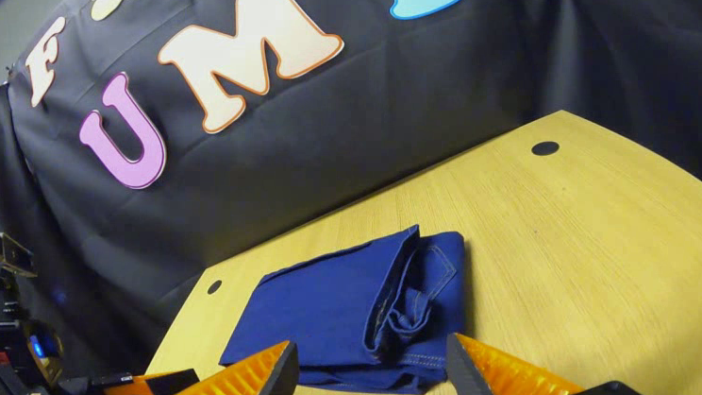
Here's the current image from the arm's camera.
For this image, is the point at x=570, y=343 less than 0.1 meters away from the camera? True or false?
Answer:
false
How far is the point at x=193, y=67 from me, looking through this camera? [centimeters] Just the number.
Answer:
60.2
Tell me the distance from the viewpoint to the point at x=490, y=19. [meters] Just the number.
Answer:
0.529
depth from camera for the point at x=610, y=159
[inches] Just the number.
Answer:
14.7
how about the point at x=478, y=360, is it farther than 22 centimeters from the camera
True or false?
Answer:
false
